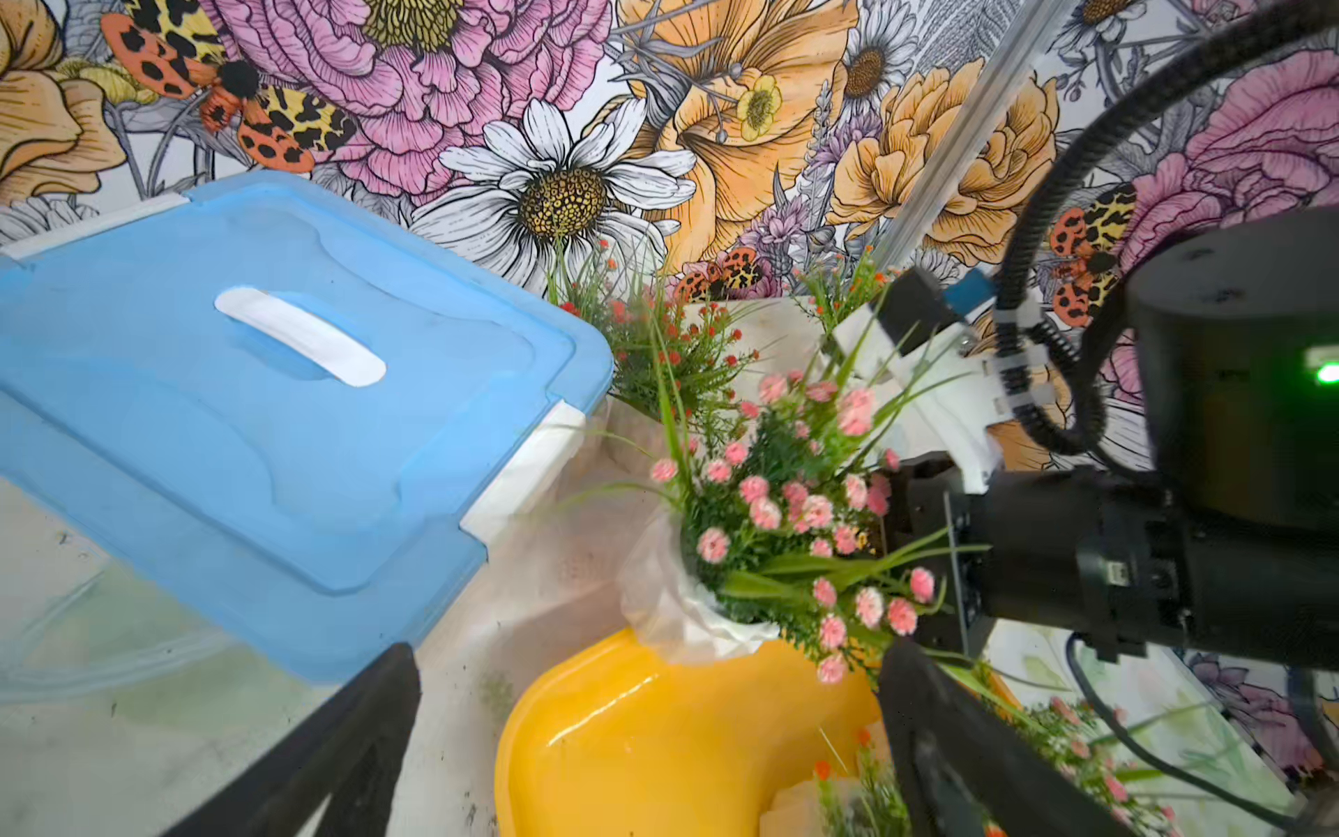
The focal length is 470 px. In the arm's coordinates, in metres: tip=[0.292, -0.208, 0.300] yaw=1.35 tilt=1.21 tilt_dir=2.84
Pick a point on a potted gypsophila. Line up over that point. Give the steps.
Potted gypsophila: pixel (760, 559)
Spot straight below the gripper: (557, 800)
Error right in the image ≈ 0.063 m
Error up in the image ≈ 0.062 m
Image right, in the arm's axes = (cos(yaw), sin(yaw)) = (cos(1.35), sin(1.35)) = (0.219, 0.976)
Image up, in the arm's axes = (-sin(yaw), cos(yaw)) = (-0.976, 0.219)
Move = error right * image right + error up * image up = 0.063 * (0.219, 0.976) + 0.062 * (-0.976, 0.219) = (-0.047, 0.075) m
Target = tip + move = (0.292, -0.208) + (-0.047, 0.075) = (0.245, -0.133) m
Length of the move = sqrt((-0.047)^2 + 0.075^2) = 0.089 m
Lined up before moving (within 0.02 m)? 0.089 >= 0.02, so no
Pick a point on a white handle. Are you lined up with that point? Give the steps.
White handle: pixel (304, 333)
Spot straight below the gripper: (557, 800)
Error right in the image ≈ -0.185 m
Error up in the image ≈ 0.188 m
Image right, in the arm's axes = (cos(yaw), sin(yaw)) = (cos(1.35), sin(1.35)) = (0.219, 0.976)
Image up, in the arm's axes = (-sin(yaw), cos(yaw)) = (-0.976, 0.219)
Move = error right * image right + error up * image up = -0.185 * (0.219, 0.976) + 0.188 * (-0.976, 0.219) = (-0.224, -0.139) m
Target = tip + move = (0.292, -0.208) + (-0.224, -0.139) = (0.068, -0.347) m
Length of the move = sqrt((-0.224)^2 + (-0.139)^2) = 0.264 m
Lined up (within 0.02 m)? 0.264 >= 0.02, so no
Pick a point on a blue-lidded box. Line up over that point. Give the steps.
Blue-lidded box: pixel (290, 402)
Spot straight below the gripper: (557, 800)
Error right in the image ≈ -0.172 m
Error up in the image ≈ 0.142 m
Image right, in the arm's axes = (cos(yaw), sin(yaw)) = (cos(1.35), sin(1.35)) = (0.219, 0.976)
Image up, in the arm's axes = (-sin(yaw), cos(yaw)) = (-0.976, 0.219)
Move = error right * image right + error up * image up = -0.172 * (0.219, 0.976) + 0.142 * (-0.976, 0.219) = (-0.176, -0.137) m
Target = tip + move = (0.292, -0.208) + (-0.176, -0.137) = (0.116, -0.345) m
Length of the move = sqrt((-0.176)^2 + (-0.137)^2) = 0.223 m
Lined up before moving (within 0.02 m)? 0.223 >= 0.02, so no
